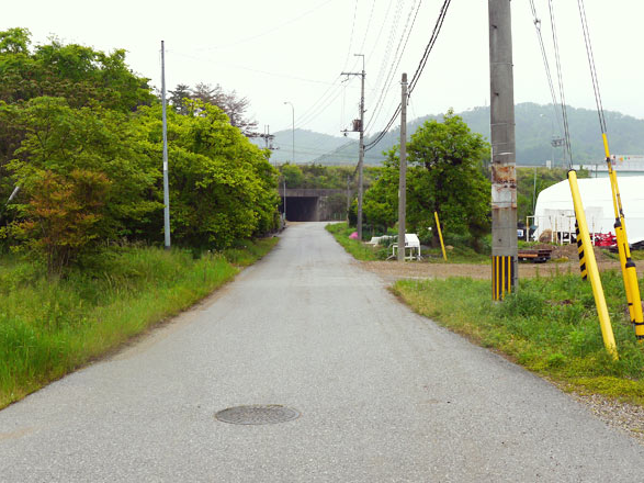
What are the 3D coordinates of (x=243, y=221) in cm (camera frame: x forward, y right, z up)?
(2751, -369, 95)

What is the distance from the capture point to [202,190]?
88.3 feet

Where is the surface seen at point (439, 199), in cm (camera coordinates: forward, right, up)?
(3421, 681, 245)

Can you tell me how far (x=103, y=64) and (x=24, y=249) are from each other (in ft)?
70.5

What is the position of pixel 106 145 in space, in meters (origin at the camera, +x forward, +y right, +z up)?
(14.63, -5.34, 2.39)

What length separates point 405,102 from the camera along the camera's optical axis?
26.8 m

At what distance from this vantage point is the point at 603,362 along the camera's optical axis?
6.77 metres

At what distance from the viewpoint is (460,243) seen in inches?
1492

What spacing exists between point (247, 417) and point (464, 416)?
198 centimetres

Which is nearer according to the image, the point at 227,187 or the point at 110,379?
the point at 110,379

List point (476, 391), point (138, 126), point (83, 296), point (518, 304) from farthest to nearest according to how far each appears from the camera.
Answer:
point (138, 126)
point (83, 296)
point (518, 304)
point (476, 391)

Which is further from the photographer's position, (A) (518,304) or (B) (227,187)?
(B) (227,187)

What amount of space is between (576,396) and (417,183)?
2785 cm

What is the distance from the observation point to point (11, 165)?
13.6 metres

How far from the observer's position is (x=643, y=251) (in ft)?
110

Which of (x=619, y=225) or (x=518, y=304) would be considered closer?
(x=619, y=225)

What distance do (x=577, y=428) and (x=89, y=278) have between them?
11.5 m

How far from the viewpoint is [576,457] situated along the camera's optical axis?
14.3ft

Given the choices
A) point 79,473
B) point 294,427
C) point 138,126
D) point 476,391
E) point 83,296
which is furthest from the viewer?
point 138,126

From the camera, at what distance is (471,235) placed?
39.7m

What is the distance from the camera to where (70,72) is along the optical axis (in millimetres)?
29856

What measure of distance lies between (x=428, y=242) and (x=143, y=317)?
29.8 m

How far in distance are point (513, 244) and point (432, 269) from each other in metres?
13.7
